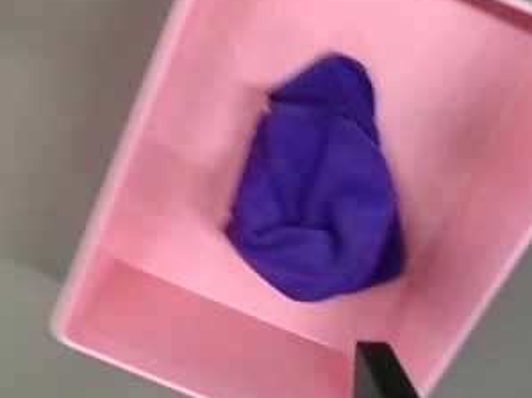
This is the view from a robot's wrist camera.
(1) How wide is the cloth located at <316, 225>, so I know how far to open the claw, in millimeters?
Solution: Roughly 106mm.
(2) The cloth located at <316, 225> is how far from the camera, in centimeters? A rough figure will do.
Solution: I'd say 47cm.
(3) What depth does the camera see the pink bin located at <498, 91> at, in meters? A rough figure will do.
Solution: Maybe 0.48m.
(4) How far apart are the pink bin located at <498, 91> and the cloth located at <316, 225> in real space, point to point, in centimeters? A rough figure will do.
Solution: Around 16cm.
